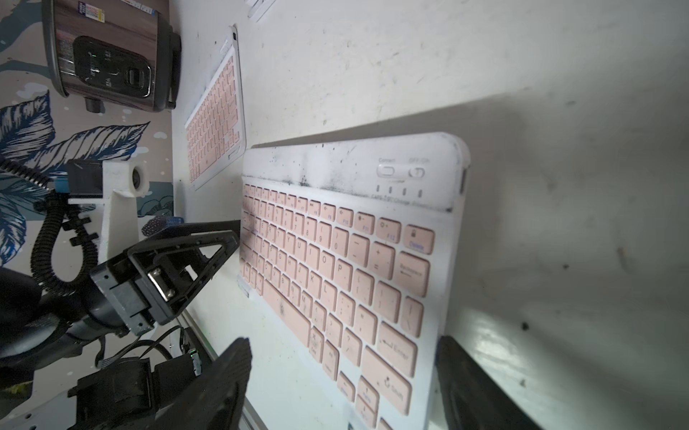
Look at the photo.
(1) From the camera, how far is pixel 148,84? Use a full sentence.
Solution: Pixel 148,84 is at a depth of 0.462 m.
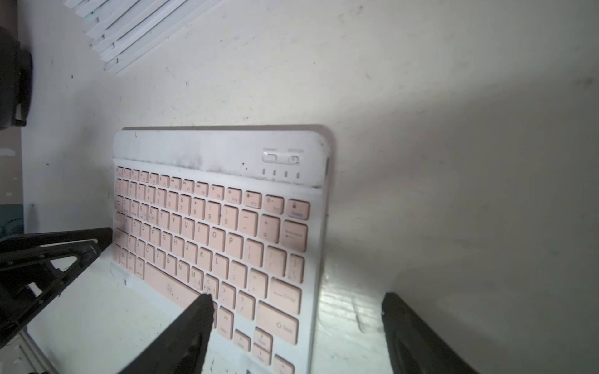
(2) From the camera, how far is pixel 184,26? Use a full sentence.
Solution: Pixel 184,26 is at a depth of 0.172 m.
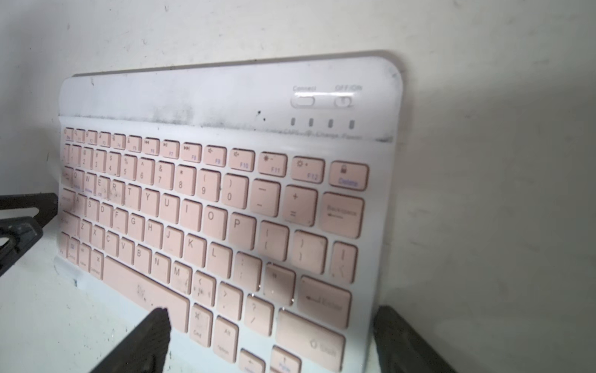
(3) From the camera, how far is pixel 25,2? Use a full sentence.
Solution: Pixel 25,2 is at a depth of 0.208 m.
